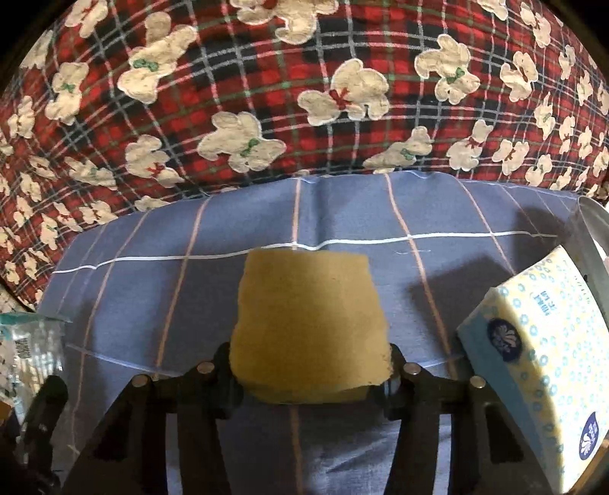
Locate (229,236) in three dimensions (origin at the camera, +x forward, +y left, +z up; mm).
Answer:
(181, 63, 21)

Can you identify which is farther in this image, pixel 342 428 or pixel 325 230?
pixel 325 230

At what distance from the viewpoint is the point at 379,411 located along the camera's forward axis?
0.307ft

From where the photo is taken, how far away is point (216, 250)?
0.173 m

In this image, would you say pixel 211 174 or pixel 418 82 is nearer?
pixel 418 82

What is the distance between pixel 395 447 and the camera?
81 millimetres

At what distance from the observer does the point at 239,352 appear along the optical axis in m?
0.071

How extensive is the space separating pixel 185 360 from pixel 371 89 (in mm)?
237

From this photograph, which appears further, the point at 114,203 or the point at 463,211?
the point at 114,203

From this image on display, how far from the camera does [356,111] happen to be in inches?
6.44

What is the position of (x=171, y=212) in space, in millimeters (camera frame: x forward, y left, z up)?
(214, 144, 53)

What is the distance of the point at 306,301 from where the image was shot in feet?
0.283

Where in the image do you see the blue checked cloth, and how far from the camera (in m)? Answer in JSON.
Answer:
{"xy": [343, 213], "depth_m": 0.188}

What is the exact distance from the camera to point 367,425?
0.294ft

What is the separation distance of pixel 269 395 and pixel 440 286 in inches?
4.92

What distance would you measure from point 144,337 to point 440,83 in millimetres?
312

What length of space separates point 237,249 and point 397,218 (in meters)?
0.130

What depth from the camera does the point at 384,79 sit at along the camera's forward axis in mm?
138
